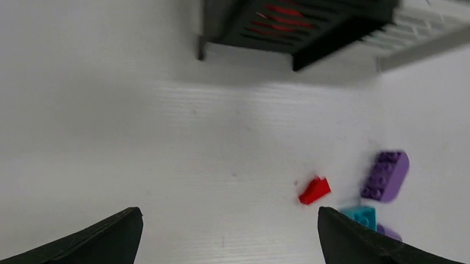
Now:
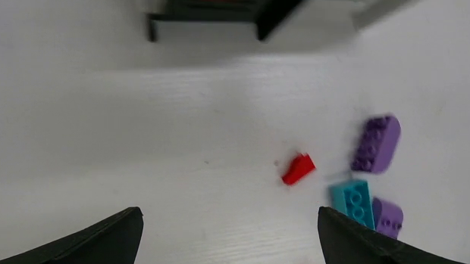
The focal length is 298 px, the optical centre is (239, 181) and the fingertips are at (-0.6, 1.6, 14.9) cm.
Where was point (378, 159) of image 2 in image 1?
[387, 189]
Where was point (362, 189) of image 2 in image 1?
[370, 215]
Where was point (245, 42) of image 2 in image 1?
[280, 71]
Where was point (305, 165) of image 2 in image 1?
[322, 188]
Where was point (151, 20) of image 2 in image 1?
[202, 41]
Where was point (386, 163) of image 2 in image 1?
[394, 194]
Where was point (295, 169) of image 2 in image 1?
[312, 191]
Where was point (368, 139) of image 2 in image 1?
[379, 170]
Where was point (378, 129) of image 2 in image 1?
[389, 162]
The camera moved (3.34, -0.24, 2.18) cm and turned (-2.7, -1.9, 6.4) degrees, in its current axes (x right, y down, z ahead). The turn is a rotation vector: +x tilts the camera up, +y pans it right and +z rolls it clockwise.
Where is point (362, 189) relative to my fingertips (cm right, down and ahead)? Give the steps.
Same point in image 1: (370, 215)
Lens distortion: small
Corrected for the turn = (370, 215) rotated by (2.7, 1.9, -6.4) degrees = (384, 186)
Shift in x = 384 - 362 = 22 px
Pixels from centre = 384 - 239 = 145 px
Depth = (focal length · move right - pixels from centre · move ahead) / shift = (298 · 3.34 - 145 · 2.18) / 22 = (995.32 - 316.1) / 22 = 679.22 / 22 = 30.9 cm
Right of the camera ≈ 12.9 cm
Down from the camera ≈ 0.9 cm
Offset = (right, down, depth) - fingertips = (12.9, 0.9, 30.9) - (-0.6, 1.6, 14.9) = (13.5, -0.7, 16.0) cm
Between the fingers? no
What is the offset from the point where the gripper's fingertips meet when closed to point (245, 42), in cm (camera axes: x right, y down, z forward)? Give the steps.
Same point in image 1: (280, 71)
Lens distortion: small
Corrected for the turn = (280, 71) rotated by (2.7, 1.9, -6.4) degrees = (277, 50)
Shift in x = 277 - 245 = 32 px
Pixels from centre = 277 - 239 = 38 px
Depth = (focal length · move right - pixels from centre · move ahead) / shift = (298 · 3.34 - 38 · 2.18) / 32 = (995.32 - 82.84) / 32 = 912.48 / 32 = 28.5 cm
Right of the camera = (x - centre x) · depth / focal length = (245 - 239) · 28.5 / 298 = 0.6 cm
Down from the camera = (y - centre y) · depth / focal length = (42 - 181) · 28.5 / 298 = -13.3 cm
Offset = (right, down, depth) - fingertips = (0.6, -13.3, 28.5) - (-0.6, 1.6, 14.9) = (1.2, -14.9, 13.6) cm
Between the fingers? no
